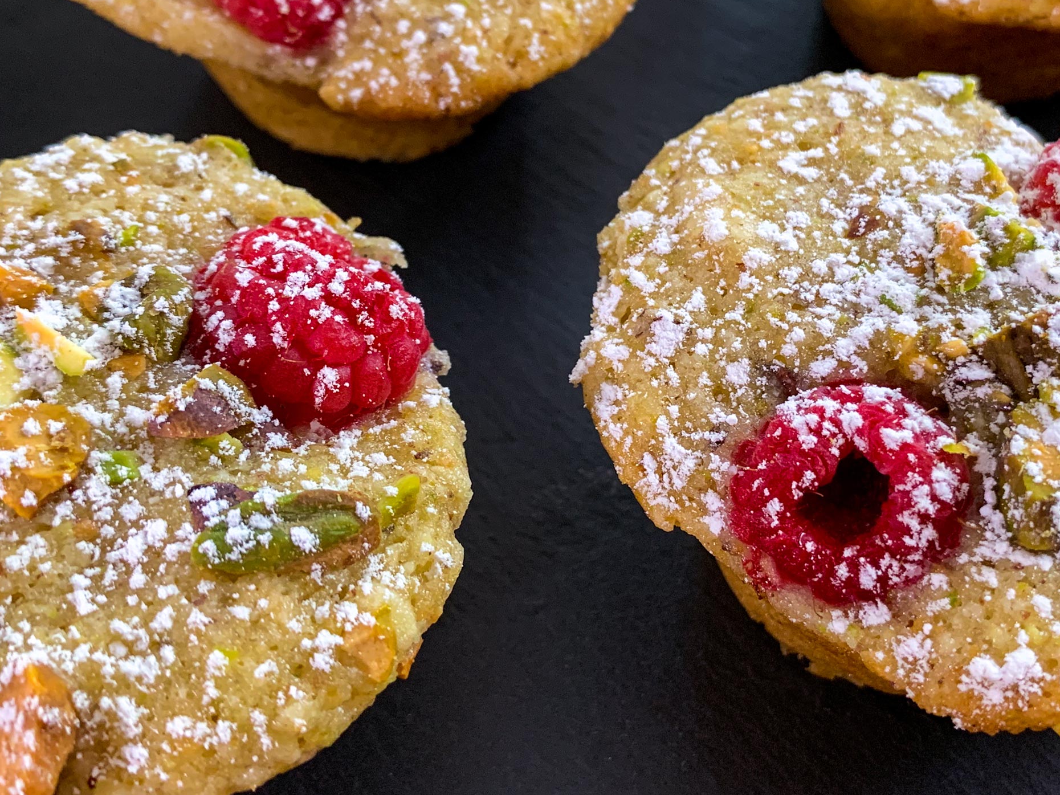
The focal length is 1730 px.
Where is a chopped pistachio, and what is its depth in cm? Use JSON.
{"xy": [286, 534], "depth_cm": 14.3}
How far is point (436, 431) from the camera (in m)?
0.16
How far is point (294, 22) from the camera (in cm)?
18.0
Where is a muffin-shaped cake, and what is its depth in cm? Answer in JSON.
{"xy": [959, 401], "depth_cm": 15.0}
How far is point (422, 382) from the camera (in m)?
0.16
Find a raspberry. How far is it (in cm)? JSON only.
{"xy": [306, 323], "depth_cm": 14.9}
